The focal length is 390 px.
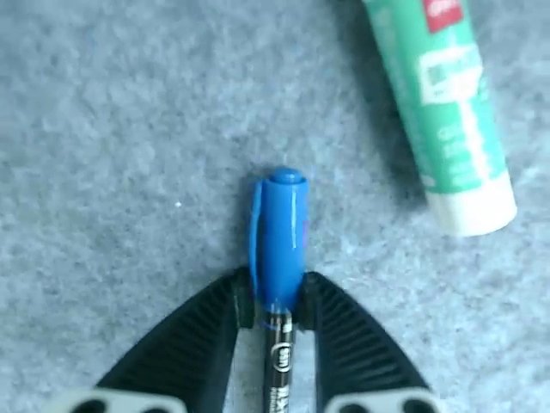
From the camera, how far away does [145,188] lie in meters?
0.107

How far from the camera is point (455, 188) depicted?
9.2cm

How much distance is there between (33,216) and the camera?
11.0cm

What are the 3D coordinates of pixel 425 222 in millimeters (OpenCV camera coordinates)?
(41, 4, 112)

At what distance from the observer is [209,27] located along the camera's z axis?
94mm

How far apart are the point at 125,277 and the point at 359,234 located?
7.1cm

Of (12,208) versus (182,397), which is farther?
(12,208)

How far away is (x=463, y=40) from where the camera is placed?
3.13 inches

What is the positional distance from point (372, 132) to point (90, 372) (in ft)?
0.390

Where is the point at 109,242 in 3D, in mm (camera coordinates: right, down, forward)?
(-51, 10, 113)

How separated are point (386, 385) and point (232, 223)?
0.057 meters

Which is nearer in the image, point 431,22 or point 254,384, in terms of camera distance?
point 431,22

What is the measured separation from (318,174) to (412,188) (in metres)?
0.027

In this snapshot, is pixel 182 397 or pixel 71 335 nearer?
pixel 182 397

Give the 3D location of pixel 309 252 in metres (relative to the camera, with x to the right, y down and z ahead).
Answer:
(0.007, 0.013, 0.114)

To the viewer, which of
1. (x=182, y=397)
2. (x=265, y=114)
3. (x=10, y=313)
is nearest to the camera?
(x=182, y=397)

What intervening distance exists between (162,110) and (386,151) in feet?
0.197

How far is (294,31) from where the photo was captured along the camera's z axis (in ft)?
0.308

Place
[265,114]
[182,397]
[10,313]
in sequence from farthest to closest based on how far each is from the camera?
[10,313], [265,114], [182,397]

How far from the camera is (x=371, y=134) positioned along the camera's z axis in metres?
0.103

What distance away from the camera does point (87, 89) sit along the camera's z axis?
0.322 feet

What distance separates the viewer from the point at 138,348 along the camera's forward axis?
0.286 feet

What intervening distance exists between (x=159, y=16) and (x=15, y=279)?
88 millimetres
